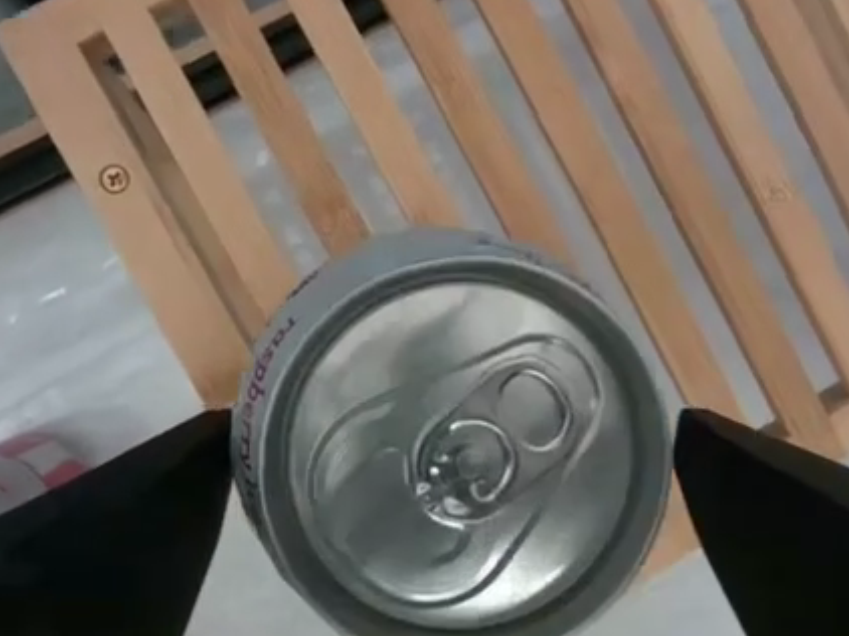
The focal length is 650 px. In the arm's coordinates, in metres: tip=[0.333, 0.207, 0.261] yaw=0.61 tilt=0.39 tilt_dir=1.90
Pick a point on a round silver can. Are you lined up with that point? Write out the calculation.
Round silver can: pixel (451, 435)
Where the gripper would land: (448, 436)
Gap right in the image ≈ -0.004 m
Gap up in the image ≈ 0.004 m
Image right, in the arm's axes = (cos(yaw), sin(yaw)) = (cos(0.61), sin(0.61)) = (0.820, 0.573)
Image up, in the arm's axes = (-sin(yaw), cos(yaw)) = (-0.573, 0.820)
Move = gap right · image right + gap up · image up = -0.004 · (0.820, 0.573) + 0.004 · (-0.573, 0.820) = (-0.006, 0.001) m
Goal = tip + move = (0.333, 0.207) + (-0.006, 0.001) = (0.327, 0.208) m
Length of the move = √((-0.006)² + 0.001²) = 0.006 m
Lined up (within 0.02 m)? 0.006 < 0.02, so yes
